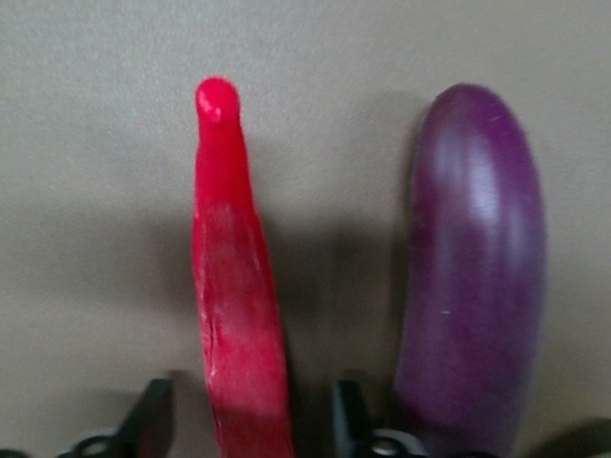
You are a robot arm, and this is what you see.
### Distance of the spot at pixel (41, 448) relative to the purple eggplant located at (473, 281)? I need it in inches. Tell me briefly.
Somewhere around 6.2 inches.

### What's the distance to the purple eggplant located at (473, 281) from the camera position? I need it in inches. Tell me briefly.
Roughly 5.3 inches from the viewpoint.

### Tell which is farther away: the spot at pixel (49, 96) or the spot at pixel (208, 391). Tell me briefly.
The spot at pixel (208, 391) is more distant.

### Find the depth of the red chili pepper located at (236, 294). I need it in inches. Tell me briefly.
It's about 5.7 inches away.

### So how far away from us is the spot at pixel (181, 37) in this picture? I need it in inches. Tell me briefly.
Close to 5.8 inches.

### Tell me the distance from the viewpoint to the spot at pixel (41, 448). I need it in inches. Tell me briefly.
6.4 inches or so.

